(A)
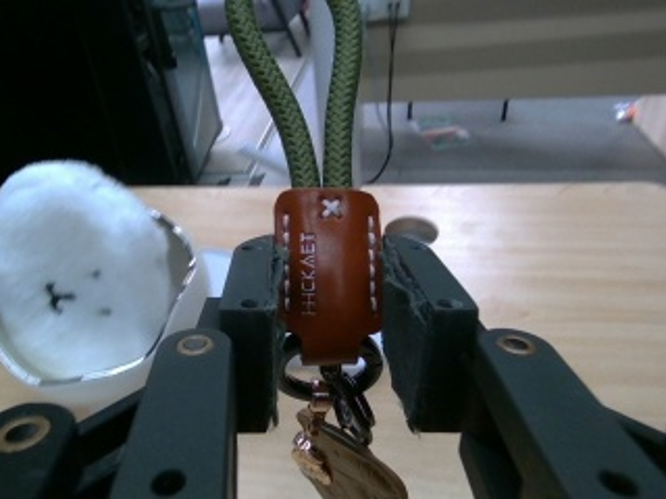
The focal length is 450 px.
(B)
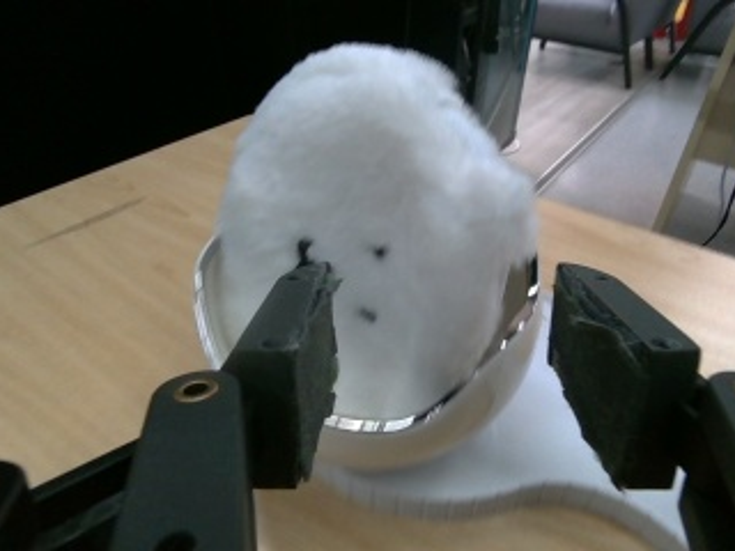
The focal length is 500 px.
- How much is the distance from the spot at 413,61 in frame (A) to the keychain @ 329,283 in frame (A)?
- 147.0 cm
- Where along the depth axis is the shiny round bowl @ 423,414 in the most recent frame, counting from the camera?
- 15.7 cm
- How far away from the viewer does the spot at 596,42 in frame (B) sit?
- 282.4 cm
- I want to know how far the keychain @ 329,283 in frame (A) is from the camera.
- 9.4 cm
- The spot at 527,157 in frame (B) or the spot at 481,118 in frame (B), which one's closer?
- the spot at 481,118 in frame (B)
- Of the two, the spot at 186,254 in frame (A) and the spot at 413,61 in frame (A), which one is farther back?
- the spot at 413,61 in frame (A)
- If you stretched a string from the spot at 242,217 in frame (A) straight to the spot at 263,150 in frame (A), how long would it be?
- 160.6 cm
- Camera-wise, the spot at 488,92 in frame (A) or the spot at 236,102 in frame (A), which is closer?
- the spot at 488,92 in frame (A)
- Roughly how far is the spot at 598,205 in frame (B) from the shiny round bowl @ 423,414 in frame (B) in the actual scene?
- 174.7 cm
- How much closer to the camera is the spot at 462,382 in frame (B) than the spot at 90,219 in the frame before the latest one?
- 7.7 cm
